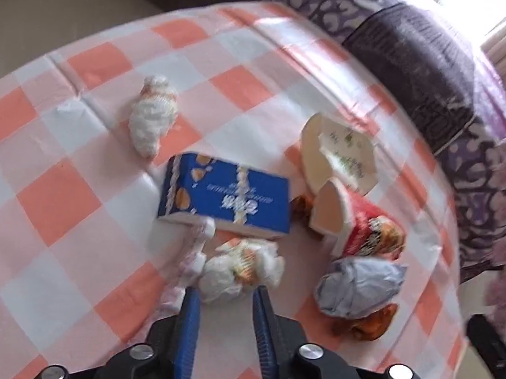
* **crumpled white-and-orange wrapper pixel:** (242,269)
